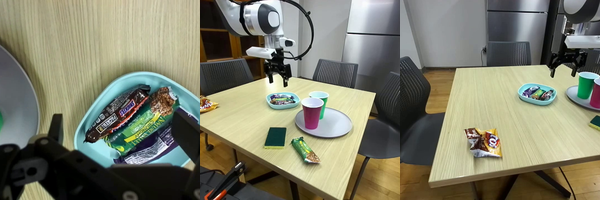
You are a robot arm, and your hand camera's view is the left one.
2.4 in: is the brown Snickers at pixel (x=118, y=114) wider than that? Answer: no
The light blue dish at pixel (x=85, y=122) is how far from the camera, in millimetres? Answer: around 323 mm
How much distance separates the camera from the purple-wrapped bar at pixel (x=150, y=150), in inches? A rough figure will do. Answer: around 13 in
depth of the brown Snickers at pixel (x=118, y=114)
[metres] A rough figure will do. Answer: around 0.30 m
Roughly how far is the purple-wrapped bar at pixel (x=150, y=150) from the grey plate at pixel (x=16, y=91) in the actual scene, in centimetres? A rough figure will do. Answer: around 23 cm
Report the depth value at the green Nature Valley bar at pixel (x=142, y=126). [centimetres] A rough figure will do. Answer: around 30 cm
